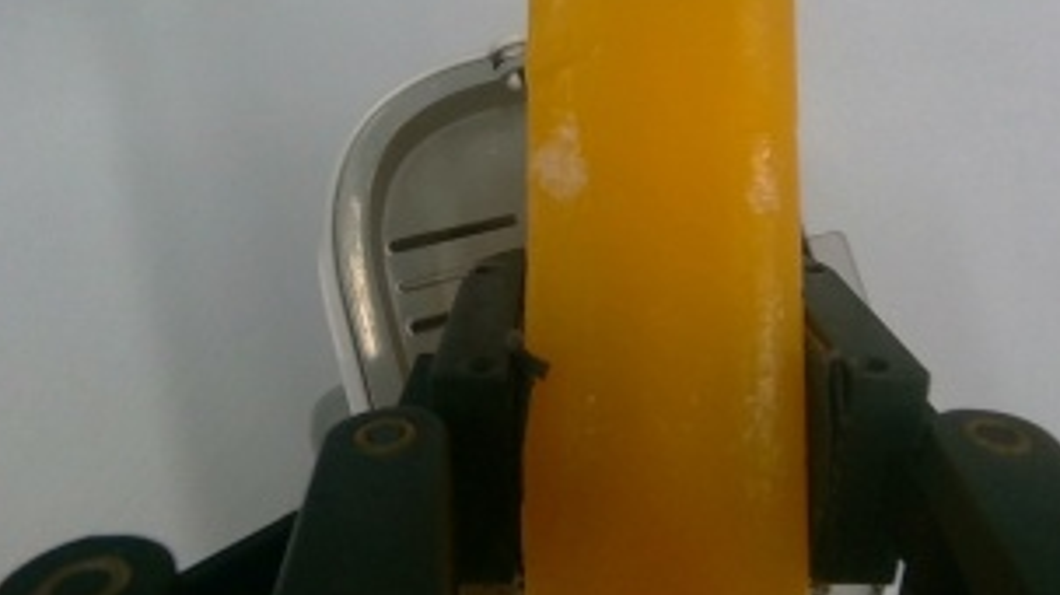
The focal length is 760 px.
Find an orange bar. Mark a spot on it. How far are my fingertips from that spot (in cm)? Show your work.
Where the fingertips would meet: at (639, 313), depth ≈ 11.2 cm
Orange bar: at (666, 453), depth ≈ 7.9 cm
Ahead = object depth - fingertip depth = 7.9 - 11.2 = -3.3 cm
Right of the fingertips ≈ 0.0 cm
Down from the fingertips ≈ 1.3 cm
Distance = √(ahead² + right² + down²) = √((-3.3)² + 0.0² + 1.3²) = 3.5 cm
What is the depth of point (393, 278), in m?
0.129
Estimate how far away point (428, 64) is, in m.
0.193
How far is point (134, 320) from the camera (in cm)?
18.1
